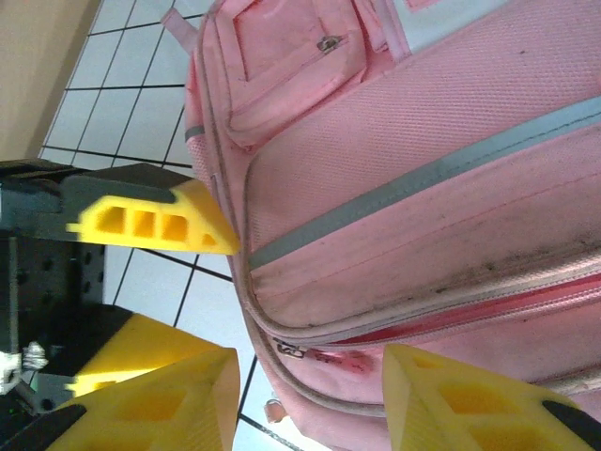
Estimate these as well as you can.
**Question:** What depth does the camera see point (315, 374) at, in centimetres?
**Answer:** Estimated at 18.4 centimetres.

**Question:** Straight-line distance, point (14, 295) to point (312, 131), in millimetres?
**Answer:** ~164 millimetres

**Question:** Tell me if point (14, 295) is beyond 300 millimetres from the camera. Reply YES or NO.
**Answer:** NO.

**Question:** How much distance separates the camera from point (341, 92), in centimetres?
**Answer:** About 22.5 centimetres from the camera.

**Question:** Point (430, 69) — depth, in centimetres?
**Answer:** The depth is 19.4 centimetres.

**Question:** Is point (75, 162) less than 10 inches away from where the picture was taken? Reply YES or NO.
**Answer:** NO.

